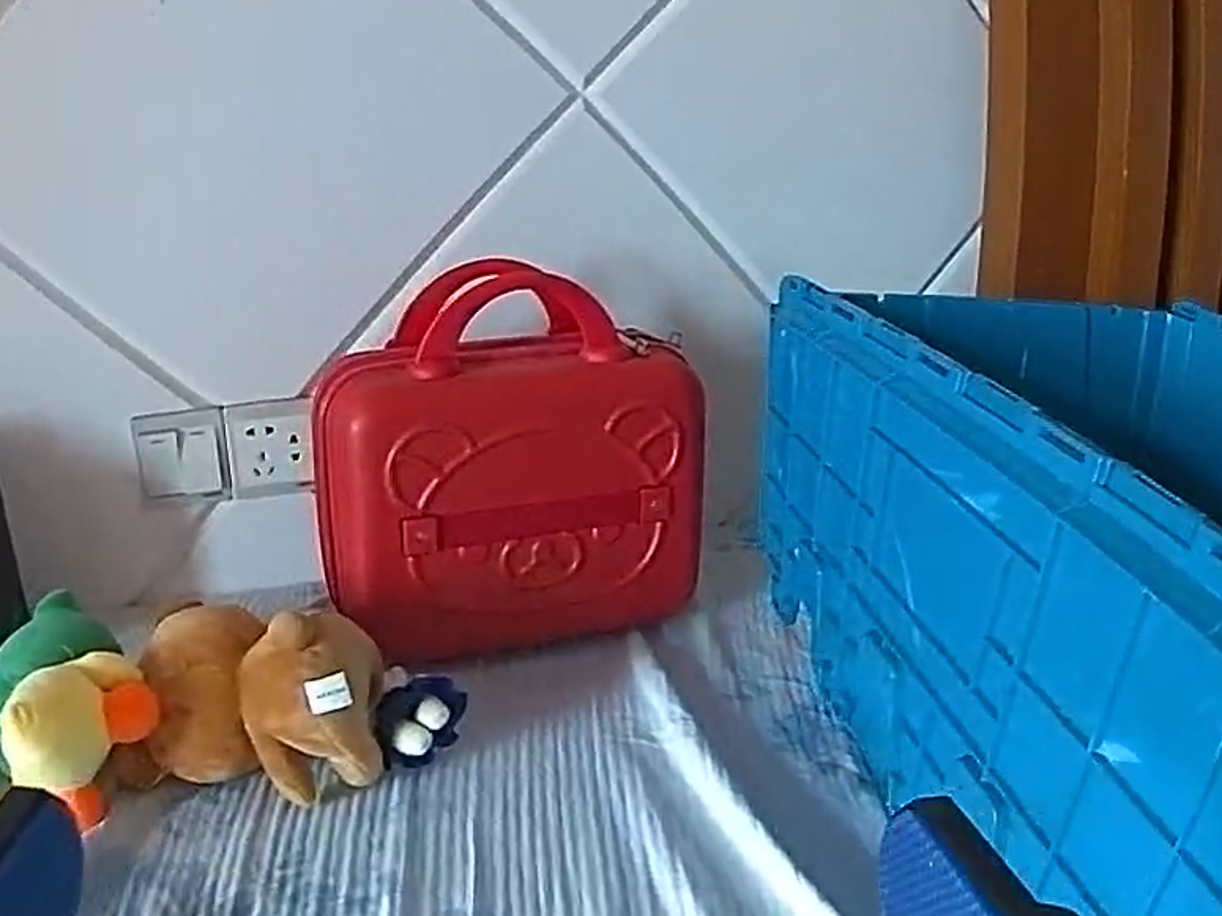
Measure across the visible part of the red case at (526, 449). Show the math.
Physical span ≈ 29.4 cm
Opposite edges: (316, 483), (704, 421)
Span in pixels = √((704 - 316)² + (483 - 421)²) = 393 px
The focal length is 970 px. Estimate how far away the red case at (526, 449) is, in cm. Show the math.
Depth = focal length · physical span / span in pixels = 970 · 29.4 / 393 = 72.6 cm
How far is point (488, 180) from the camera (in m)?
0.799
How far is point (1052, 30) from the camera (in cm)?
73.7
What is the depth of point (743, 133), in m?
0.833
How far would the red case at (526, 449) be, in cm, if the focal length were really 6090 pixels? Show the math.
Depth = focal length · physical span / span in pixels = 6090 · 29.4 / 393 = 455.6 cm
